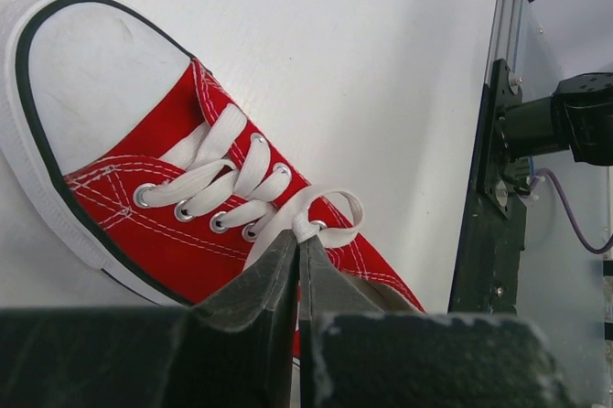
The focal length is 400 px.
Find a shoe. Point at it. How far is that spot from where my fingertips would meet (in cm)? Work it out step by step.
Where the fingertips would meet: at (301, 237), depth ≈ 14.9 cm
Shoe: at (162, 186), depth ≈ 14.3 cm
Ahead = object depth - fingertip depth = 14.3 - 14.9 = -0.6 cm
Right of the fingertips ≈ -5.0 cm
Down from the fingertips ≈ -1.9 cm
Total distance = √(ahead² + right² + down²) = √((-0.6)² + (-5.0)² + (-1.9)²) = 5.4 cm
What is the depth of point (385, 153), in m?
0.31
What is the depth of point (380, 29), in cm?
32.9
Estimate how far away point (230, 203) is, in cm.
16.6
